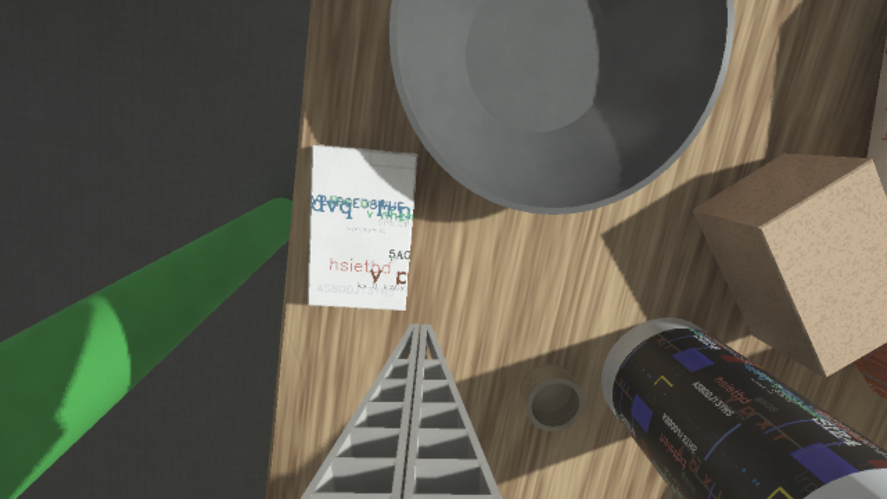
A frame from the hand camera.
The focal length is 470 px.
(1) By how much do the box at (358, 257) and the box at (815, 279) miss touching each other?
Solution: 14.7 cm
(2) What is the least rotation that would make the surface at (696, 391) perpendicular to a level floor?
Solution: 0 degrees
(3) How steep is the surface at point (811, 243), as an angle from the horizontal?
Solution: 0 degrees
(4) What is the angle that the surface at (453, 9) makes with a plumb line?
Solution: 49 degrees
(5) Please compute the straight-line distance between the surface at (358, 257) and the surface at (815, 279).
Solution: 20.7 cm
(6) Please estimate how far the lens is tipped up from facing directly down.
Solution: 15 degrees
